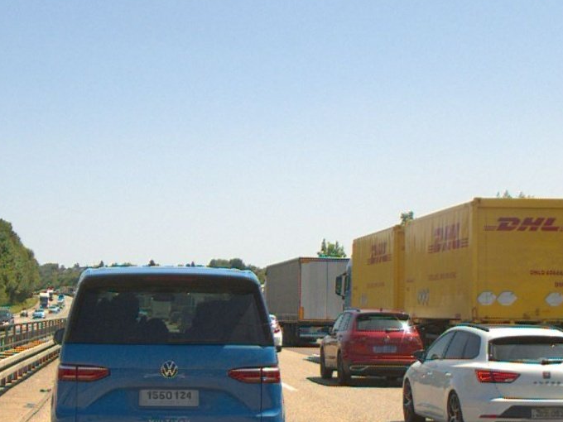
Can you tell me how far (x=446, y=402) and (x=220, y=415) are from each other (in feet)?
24.6

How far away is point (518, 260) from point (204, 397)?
847 inches

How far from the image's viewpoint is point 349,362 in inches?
1144

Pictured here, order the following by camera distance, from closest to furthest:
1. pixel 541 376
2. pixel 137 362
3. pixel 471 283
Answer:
pixel 137 362 → pixel 541 376 → pixel 471 283

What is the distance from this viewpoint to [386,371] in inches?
1145

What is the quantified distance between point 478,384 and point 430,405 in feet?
6.49

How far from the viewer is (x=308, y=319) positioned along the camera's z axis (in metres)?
61.1

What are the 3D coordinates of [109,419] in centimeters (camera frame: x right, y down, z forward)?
(-132, 153, 1015)

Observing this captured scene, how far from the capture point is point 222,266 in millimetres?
10707

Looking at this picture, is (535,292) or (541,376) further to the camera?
(535,292)

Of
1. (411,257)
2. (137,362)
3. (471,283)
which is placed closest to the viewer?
(137,362)

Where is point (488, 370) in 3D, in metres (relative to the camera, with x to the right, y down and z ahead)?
(2.44, 1.80, 15.99)

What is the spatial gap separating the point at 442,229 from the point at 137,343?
24.1 m

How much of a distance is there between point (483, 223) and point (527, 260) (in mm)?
1294

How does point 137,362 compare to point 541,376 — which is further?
point 541,376

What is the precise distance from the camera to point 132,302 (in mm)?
11545

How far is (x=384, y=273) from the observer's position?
41.0m

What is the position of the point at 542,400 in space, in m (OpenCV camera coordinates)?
(3.01, 2.10, 15.70)

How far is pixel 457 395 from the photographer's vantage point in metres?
16.8

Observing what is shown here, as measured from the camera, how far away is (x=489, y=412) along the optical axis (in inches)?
621

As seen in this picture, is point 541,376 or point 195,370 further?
point 541,376

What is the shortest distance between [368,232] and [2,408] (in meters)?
25.3

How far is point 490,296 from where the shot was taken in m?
30.8
